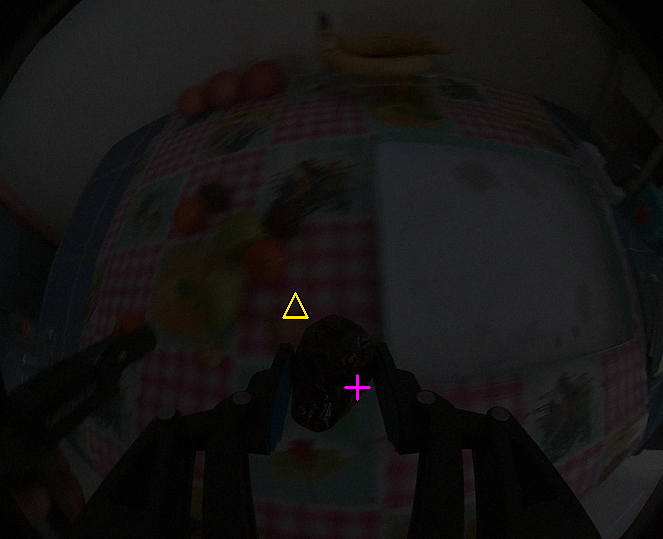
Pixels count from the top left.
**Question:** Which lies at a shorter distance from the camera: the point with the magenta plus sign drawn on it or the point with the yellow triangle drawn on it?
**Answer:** the point with the magenta plus sign drawn on it

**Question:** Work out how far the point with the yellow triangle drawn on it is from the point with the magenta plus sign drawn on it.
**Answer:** 122 mm

